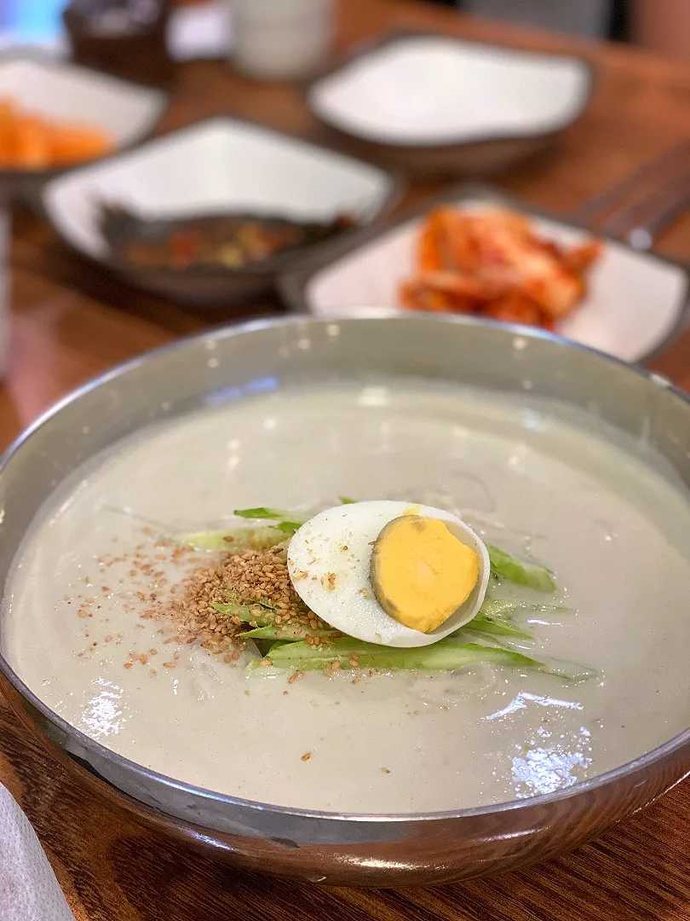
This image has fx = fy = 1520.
The egg white width in metres?
=> 0.037
Is the breadth of the egg yolk smaller than 0.07 meters? Write 1 for yes and 0 for no.
=> 1
I'm about to grab the halved boiled egg. How wide is it in metres?
=> 0.037
Give me the longest visible dimension of the halved boiled egg. [metres]
=> 0.052
Determine the distance from the egg yolk at (422, 572) to the halved boiled egg at (390, 571). [metres]
=> 0.008
What would a ruler say the egg white is, lengthwise in metres?
=> 0.053
